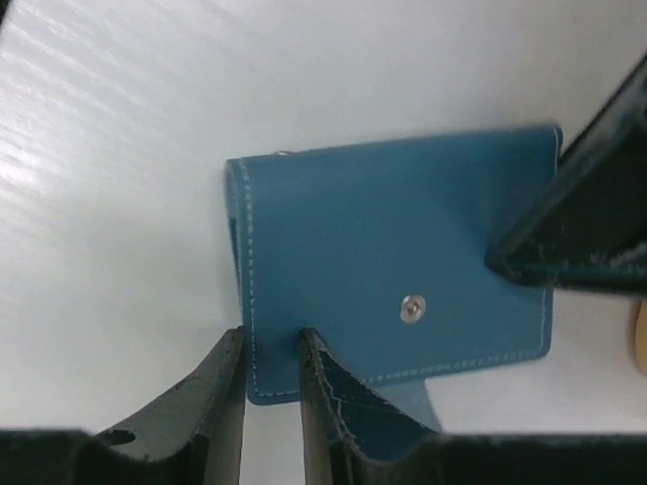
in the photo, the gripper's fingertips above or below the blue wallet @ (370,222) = Below
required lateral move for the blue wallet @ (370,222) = Right
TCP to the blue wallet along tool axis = 2.4 centimeters
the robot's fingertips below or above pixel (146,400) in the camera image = Above
